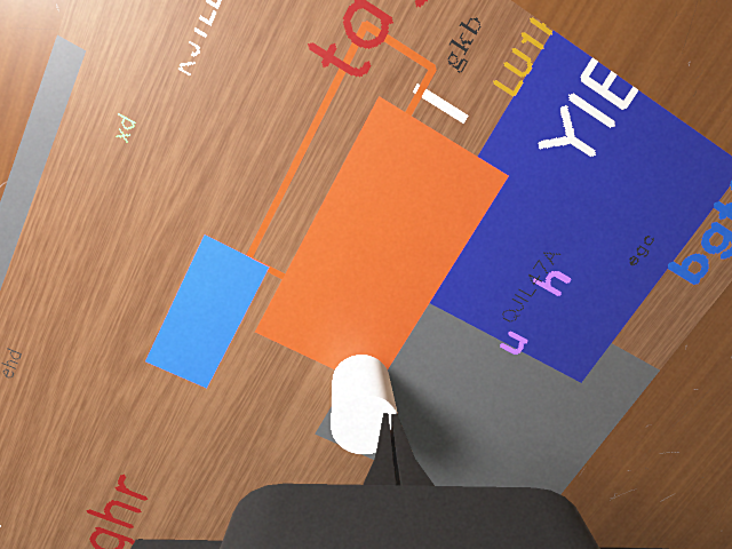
**Assess if the cylinder at (360,403) is at a larger distance from the camera than the surface at (588,301).**
No

**Depth estimate for the surface at (578,472), please.**
26.0 centimeters

**Which is further into the scene, the surface at (326,477) or the surface at (334,79)?**
The surface at (326,477)

